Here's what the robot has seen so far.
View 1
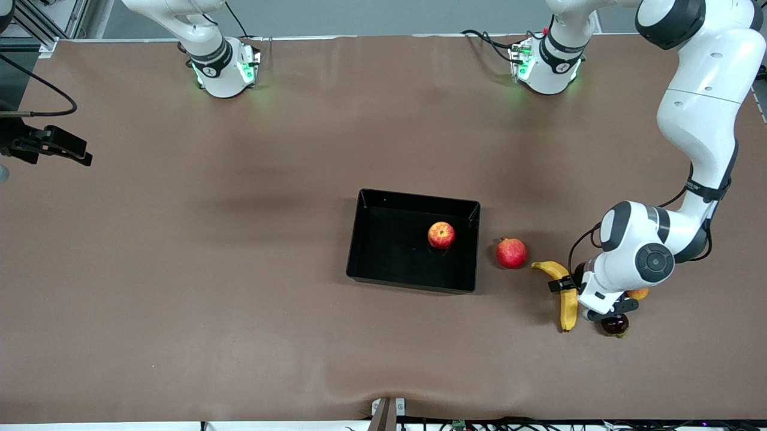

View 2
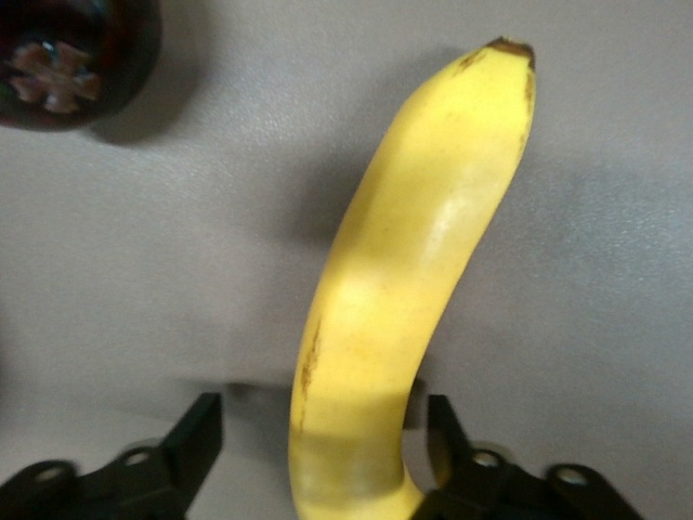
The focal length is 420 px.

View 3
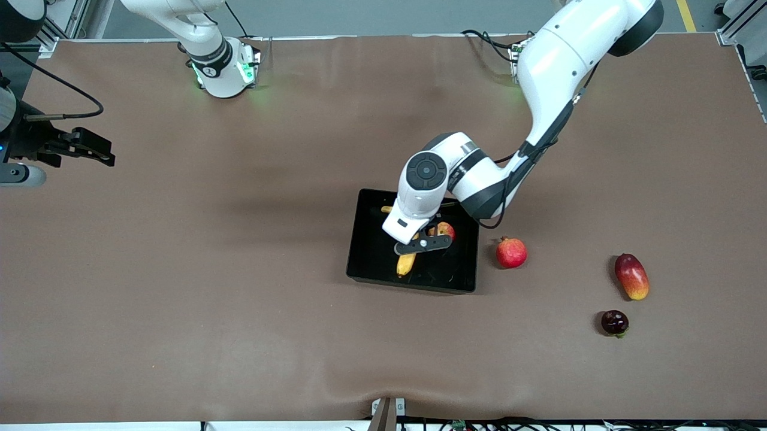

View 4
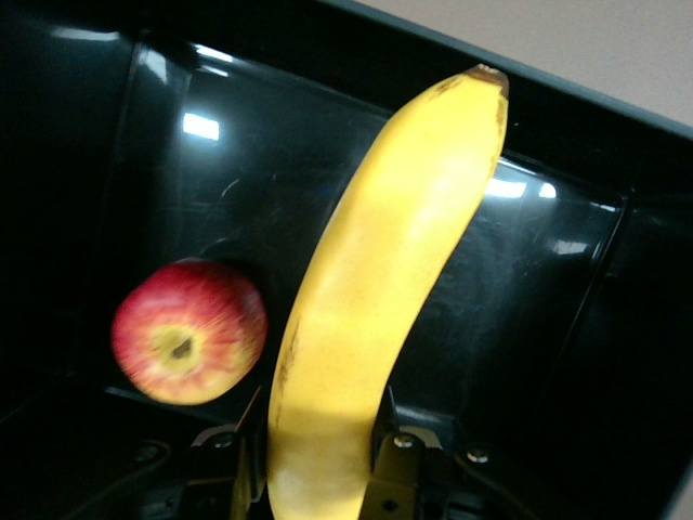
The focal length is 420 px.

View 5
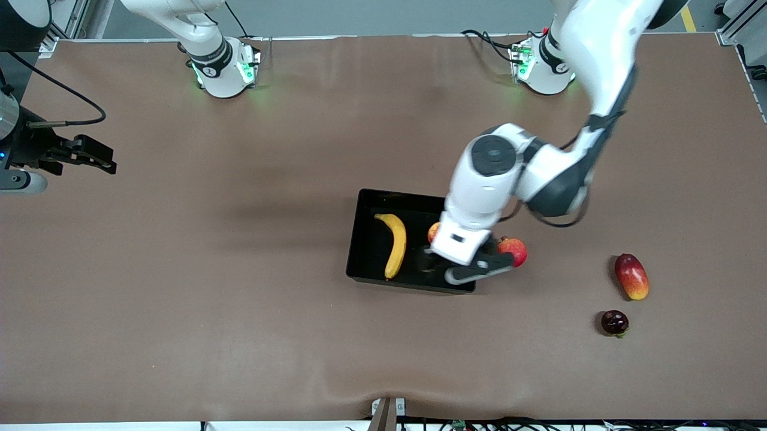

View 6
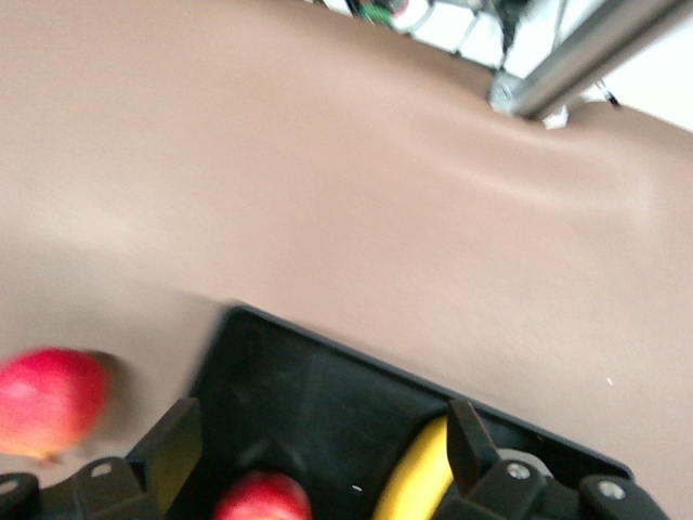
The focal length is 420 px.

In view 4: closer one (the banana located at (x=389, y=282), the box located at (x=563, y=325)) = banana
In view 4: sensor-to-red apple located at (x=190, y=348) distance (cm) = 19.1
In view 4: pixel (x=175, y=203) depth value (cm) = 24.6
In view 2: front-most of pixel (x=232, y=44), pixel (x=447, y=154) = pixel (x=447, y=154)
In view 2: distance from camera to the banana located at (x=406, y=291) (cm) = 11.0
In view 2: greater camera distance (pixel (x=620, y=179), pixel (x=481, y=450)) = pixel (x=620, y=179)
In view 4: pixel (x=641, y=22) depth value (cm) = 23.4
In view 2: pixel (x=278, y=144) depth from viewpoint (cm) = 13.8
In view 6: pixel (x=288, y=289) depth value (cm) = 37.9
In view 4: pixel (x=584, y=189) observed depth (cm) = 25.1
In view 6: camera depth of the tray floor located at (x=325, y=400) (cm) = 37.3
